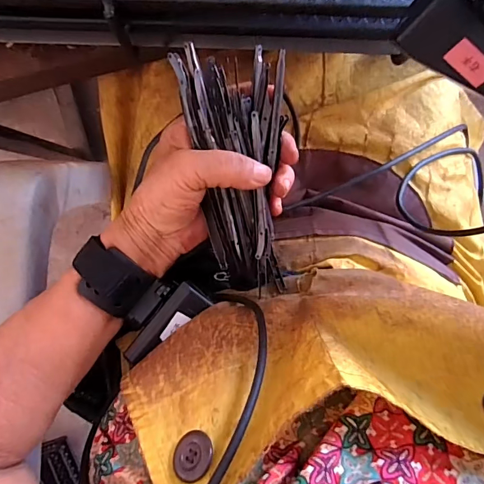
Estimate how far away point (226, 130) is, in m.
0.261
